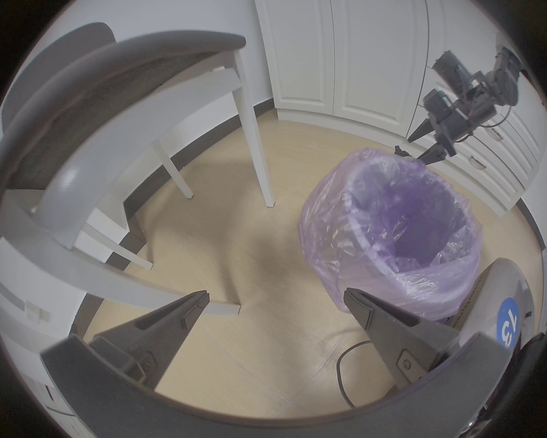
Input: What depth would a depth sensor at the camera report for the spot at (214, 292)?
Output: 36.2 cm
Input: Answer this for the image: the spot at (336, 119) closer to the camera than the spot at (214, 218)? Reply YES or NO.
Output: NO
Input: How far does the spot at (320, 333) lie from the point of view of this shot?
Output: 27.4 cm
